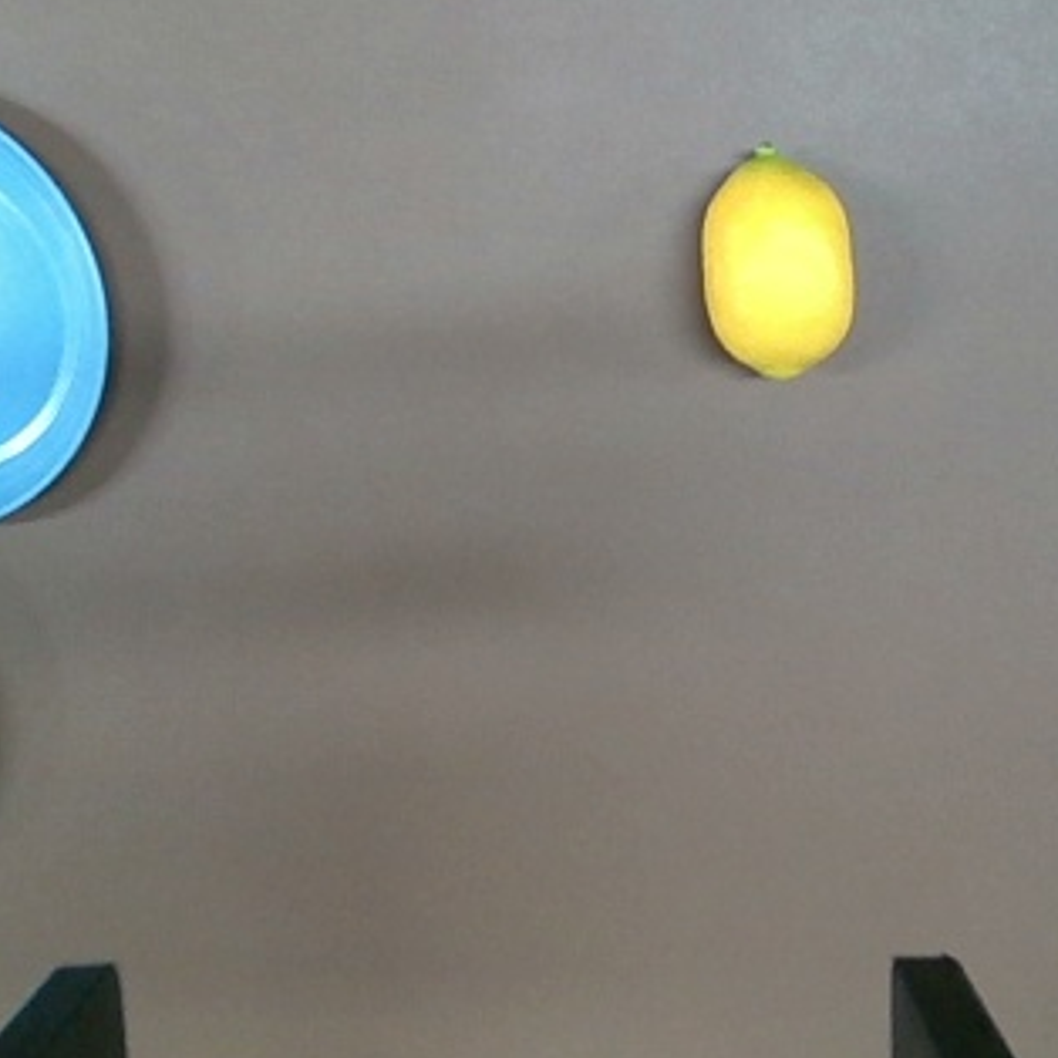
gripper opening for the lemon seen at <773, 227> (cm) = 5.5
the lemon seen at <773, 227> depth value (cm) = 49.2
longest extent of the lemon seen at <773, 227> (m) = 0.086
